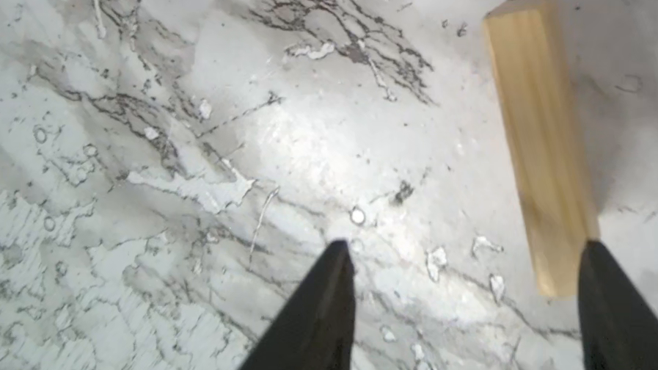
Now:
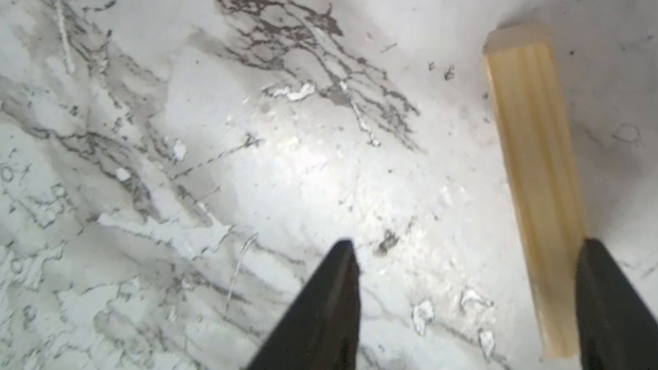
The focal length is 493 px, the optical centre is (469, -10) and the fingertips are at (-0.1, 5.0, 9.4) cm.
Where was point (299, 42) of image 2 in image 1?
[320, 3]
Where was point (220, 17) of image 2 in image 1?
out of view
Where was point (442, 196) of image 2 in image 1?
[455, 147]
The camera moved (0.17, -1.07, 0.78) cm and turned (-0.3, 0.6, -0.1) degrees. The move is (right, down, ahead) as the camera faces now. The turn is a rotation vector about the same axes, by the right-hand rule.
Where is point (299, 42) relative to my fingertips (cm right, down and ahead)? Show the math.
Same point in image 1: (320, 3)
Lens distortion: small, but non-square pixels can throw off triangulation
Estimated depth ~ 13.9 cm
Right of the camera = (x - centre x) * depth / focal length = (299 - 469) * 13.9 / 493 = -4.8 cm
Down from the camera = (y - centre y) * depth / focal length = (42 - (-10)) * 13.9 / 493 = 1.5 cm
Offset = (right, down, depth) - fingertips = (-4.8, 1.5, 13.9) - (-0.1, 5.0, 9.4) = (-4.7, -3.5, 4.5) cm
Between the fingers? no
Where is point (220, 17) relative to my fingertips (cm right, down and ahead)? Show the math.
Same point in image 1: out of view, so can't triangulate
Estimated depth ~ 14.4 cm
Right of the camera = (x - centre x) * depth / focal length = (220 - 469) * 14.4 / 493 = -7.3 cm
Down from the camera = (y - centre y) * depth / focal length = (17 - (-10)) * 14.4 / 493 = 0.8 cm
Offset = (right, down, depth) - fingertips = (-7.3, 0.8, 14.4) - (-0.1, 5.0, 9.4) = (-7.2, -4.2, 5.0) cm
Between the fingers? no
